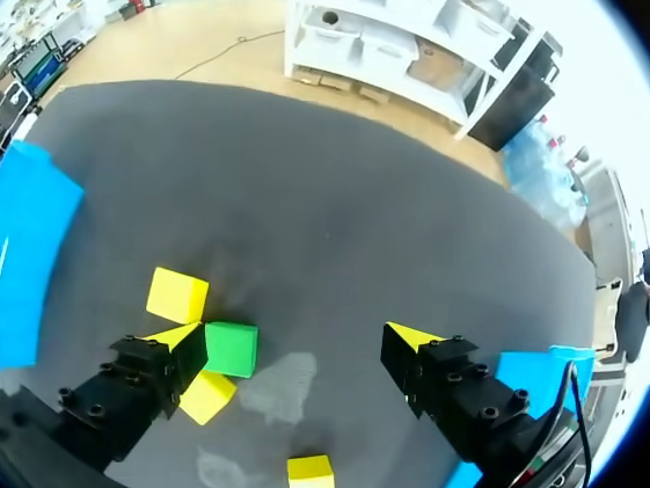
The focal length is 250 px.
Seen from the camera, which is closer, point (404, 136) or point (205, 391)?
point (205, 391)

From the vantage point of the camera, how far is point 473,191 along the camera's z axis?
215mm

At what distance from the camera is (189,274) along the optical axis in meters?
0.156

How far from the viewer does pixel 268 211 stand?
177mm

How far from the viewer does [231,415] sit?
13.2cm

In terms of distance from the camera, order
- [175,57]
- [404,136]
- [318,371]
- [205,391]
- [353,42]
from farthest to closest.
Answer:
1. [175,57]
2. [353,42]
3. [404,136]
4. [318,371]
5. [205,391]

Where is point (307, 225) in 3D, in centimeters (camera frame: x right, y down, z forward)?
(-1.3, -1.4, 17.9)

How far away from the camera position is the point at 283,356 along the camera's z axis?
0.495 feet

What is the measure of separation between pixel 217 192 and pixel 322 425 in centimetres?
19.3

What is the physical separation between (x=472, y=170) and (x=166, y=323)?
317 millimetres

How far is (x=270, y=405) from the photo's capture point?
13.9cm

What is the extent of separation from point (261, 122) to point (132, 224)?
0.479ft

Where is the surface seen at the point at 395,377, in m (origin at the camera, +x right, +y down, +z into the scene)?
(0.033, 0.061, 0.097)

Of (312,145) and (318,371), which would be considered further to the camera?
(312,145)

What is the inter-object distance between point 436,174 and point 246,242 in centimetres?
18.1

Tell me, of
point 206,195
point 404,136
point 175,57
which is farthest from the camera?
point 175,57

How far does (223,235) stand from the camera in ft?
0.548

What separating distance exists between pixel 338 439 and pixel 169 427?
0.424 ft

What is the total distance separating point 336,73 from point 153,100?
1301 millimetres

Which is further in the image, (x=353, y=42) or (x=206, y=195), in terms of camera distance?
(x=353, y=42)

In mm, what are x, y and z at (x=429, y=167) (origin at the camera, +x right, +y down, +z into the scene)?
(101, -73, 213)

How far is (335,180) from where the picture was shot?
0.193m

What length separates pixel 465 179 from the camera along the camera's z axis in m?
0.218
